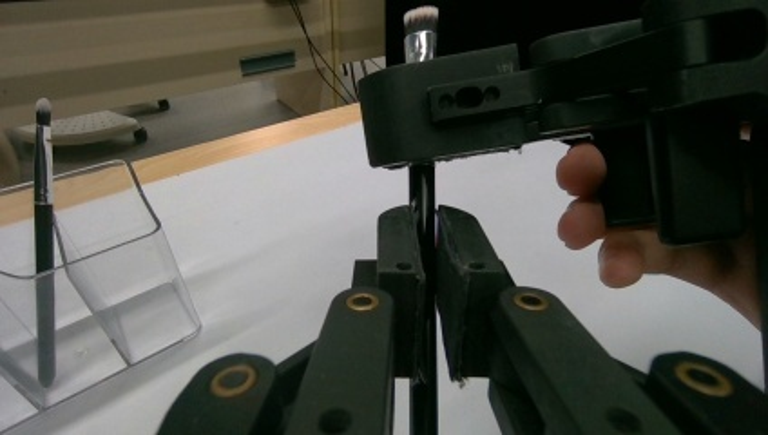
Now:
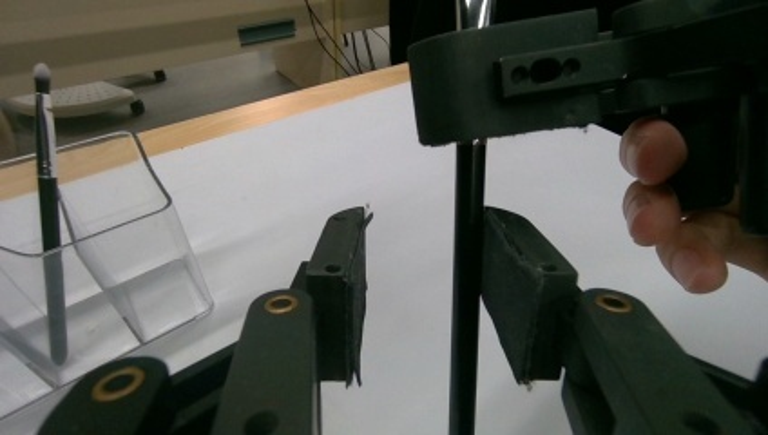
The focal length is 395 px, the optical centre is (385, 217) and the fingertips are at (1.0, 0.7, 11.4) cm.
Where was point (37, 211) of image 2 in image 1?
[32, 236]
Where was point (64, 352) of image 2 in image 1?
[51, 375]
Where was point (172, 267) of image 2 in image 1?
[162, 290]
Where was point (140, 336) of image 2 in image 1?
[127, 358]
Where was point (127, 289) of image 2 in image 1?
[117, 311]
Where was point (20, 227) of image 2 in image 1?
[16, 252]
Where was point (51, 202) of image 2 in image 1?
[46, 227]
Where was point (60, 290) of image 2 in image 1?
[51, 313]
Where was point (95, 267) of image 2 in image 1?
[85, 290]
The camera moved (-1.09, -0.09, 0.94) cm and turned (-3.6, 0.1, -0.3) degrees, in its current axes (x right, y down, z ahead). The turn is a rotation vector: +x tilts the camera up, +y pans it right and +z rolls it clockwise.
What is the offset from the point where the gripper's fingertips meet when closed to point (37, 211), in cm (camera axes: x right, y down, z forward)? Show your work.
Same point in image 1: (32, 236)
Lens distortion: small
Without the rotation = (32, 236) rotated by (3.6, -0.1, 0.3) degrees = (31, 209)
Disparity in x = 31 - 37 = -6 px, too small to triangulate
Depth by eye ~ 20.4 cm
Right of the camera ~ -18.2 cm
Down from the camera ~ -0.3 cm
Offset = (right, down, depth) - fingertips = (-18.2, -0.3, 20.4) - (1.0, 0.7, 11.4) = (-19.2, -1.0, 9.0) cm
Between the fingers? no
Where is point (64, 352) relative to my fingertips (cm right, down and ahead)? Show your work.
Same point in image 1: (51, 375)
Lens distortion: small
Without the rotation = (51, 375) rotated by (3.6, -0.1, 0.3) degrees = (57, 345)
Disparity in x = 57 - 64 = -7 px, too small to triangulate
Depth by eye ~ 19.6 cm
Right of the camera ~ -16.1 cm
Down from the camera ~ 6.8 cm
Offset = (right, down, depth) - fingertips = (-16.1, 6.8, 19.6) - (1.0, 0.7, 11.4) = (-17.1, 6.1, 8.2) cm
Between the fingers? no
